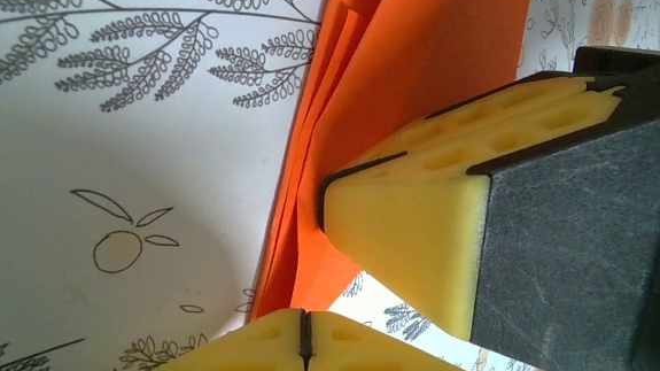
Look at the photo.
Say whether the paper @ column 121, row 39 is left of the gripper. Answer: yep
Say whether the orange sheet @ column 424, row 20 is left of the gripper. Answer: nope
How far above or below the gripper's pointing line does the orange sheet @ column 424, row 20 sit in the in-hand camera? (in cm) Answer: 5.5 centimetres up
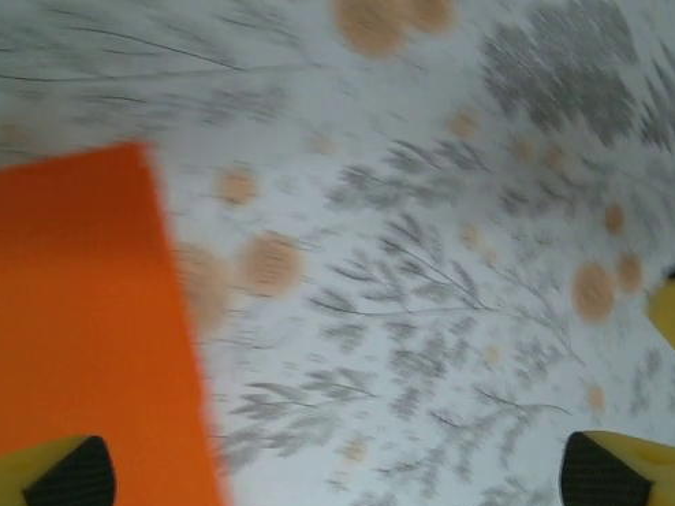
Say whether the orange sheet @ column 37, row 296 is left of the gripper. Answer: yep
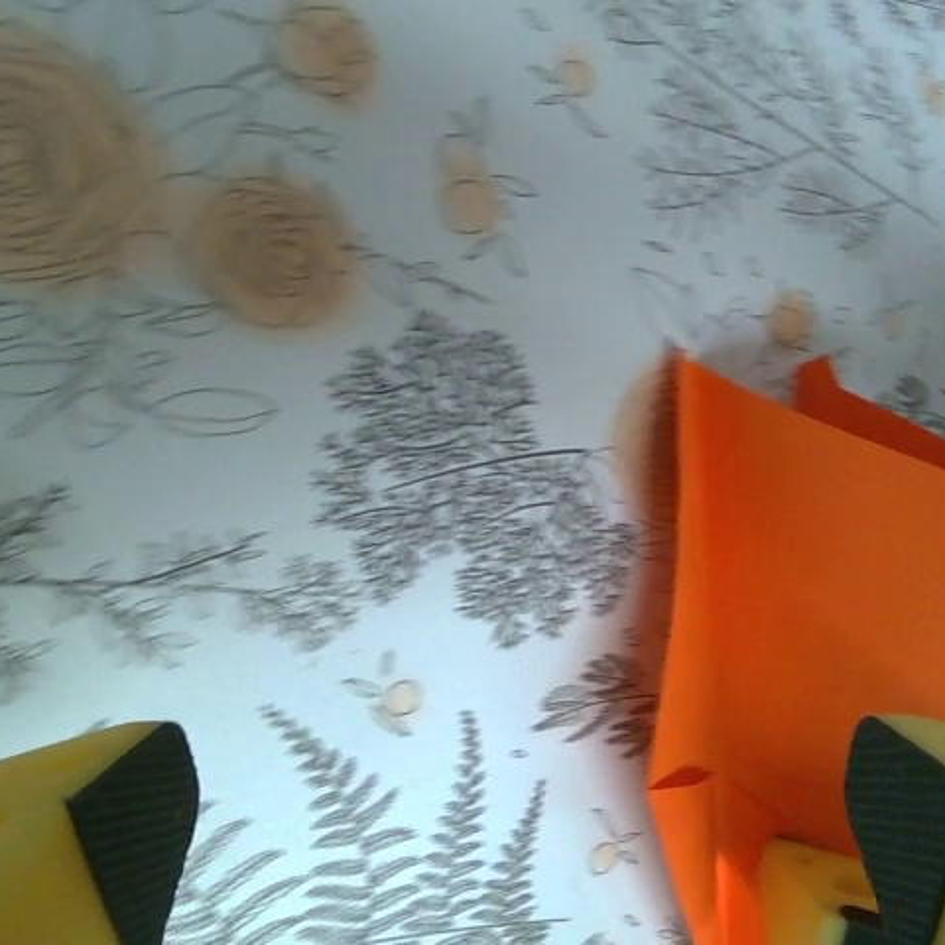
Say whether the orange paper @ column 863, row 562 is left of the gripper. Answer: nope
